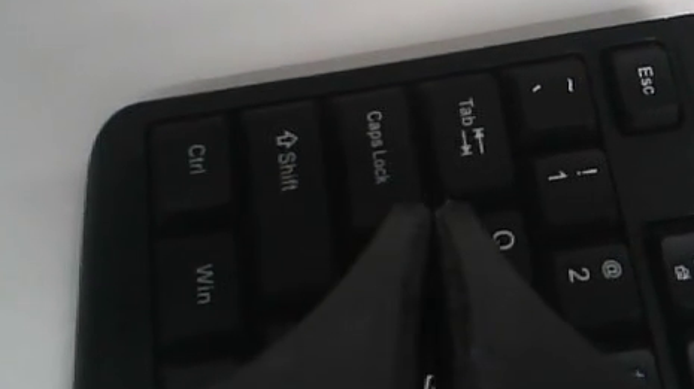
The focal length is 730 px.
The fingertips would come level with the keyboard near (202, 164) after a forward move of 4 cm.
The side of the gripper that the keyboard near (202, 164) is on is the left.
